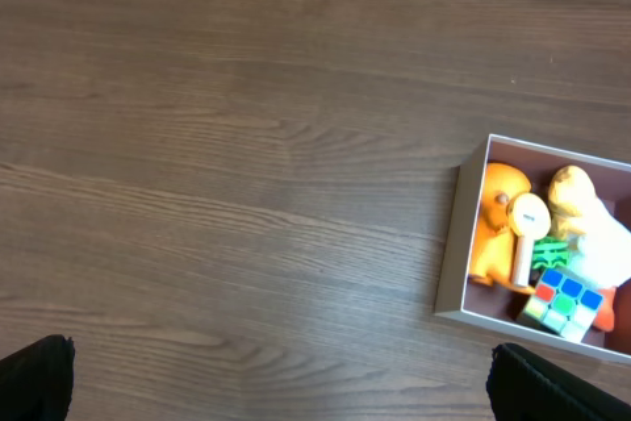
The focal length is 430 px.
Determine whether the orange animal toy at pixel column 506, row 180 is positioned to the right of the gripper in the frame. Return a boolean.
True

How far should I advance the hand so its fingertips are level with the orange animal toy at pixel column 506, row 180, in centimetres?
36.2 cm

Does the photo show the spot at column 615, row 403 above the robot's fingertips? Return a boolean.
False

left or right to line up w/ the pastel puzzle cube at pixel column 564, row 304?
Right

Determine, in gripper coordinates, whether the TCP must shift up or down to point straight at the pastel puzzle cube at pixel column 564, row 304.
Down

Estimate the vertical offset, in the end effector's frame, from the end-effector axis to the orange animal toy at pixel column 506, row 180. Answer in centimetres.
10.8 cm down

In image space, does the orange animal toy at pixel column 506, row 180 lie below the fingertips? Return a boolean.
False

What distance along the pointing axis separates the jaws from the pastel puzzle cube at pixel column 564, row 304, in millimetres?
270 mm

